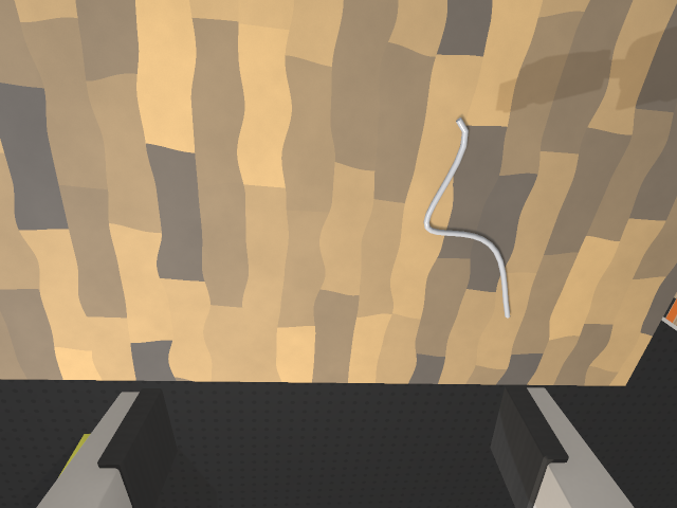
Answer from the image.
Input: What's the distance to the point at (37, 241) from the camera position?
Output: 37.9 cm
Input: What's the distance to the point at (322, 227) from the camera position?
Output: 39.7 cm
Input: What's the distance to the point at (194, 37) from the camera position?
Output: 31.5 cm
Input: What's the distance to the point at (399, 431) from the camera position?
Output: 178.1 cm
